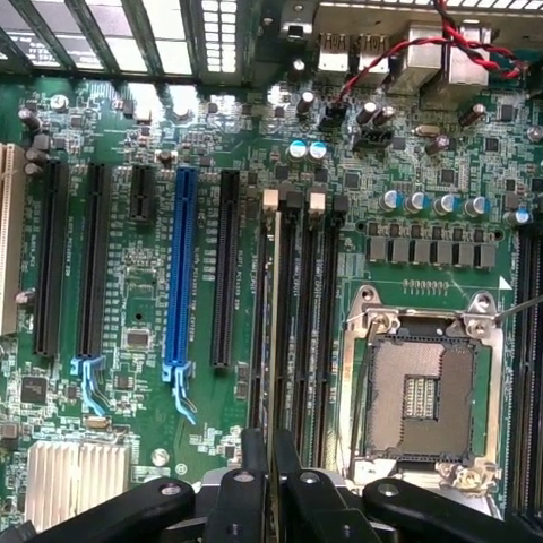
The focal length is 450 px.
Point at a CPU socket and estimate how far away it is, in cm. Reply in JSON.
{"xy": [425, 390], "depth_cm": 21.1}
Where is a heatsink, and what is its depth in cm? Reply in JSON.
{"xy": [76, 481], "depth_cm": 20.3}
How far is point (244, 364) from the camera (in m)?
0.211
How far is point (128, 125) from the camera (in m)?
0.213
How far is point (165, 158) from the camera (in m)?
0.210
